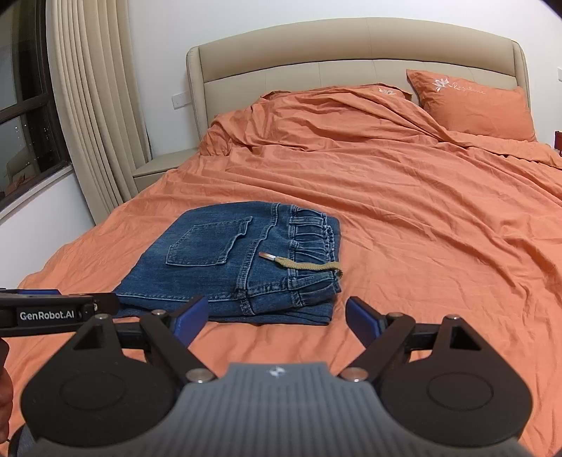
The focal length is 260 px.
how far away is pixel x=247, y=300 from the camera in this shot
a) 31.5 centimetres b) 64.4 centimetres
a
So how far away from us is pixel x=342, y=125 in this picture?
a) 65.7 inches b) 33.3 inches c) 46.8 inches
b
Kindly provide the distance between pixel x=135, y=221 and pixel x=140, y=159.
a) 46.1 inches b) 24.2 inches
a
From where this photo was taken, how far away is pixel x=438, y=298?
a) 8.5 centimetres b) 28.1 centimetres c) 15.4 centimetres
b
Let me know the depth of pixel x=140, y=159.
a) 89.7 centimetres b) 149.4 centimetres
b
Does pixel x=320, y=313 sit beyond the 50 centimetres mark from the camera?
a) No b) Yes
a
